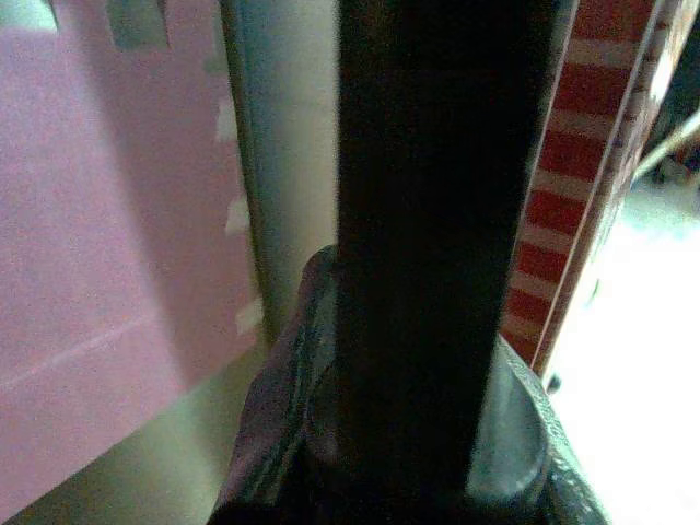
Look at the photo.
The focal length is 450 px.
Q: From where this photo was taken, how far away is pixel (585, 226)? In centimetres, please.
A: Estimated at 38.7 centimetres.
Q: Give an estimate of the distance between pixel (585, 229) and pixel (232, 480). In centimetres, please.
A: Around 40.2 centimetres, point to point.
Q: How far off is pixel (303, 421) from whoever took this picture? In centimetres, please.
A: 5.9 centimetres or so.
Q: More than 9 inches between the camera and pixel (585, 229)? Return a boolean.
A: true
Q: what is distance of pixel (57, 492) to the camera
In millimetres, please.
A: Around 418 millimetres.
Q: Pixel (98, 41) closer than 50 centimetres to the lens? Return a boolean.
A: true
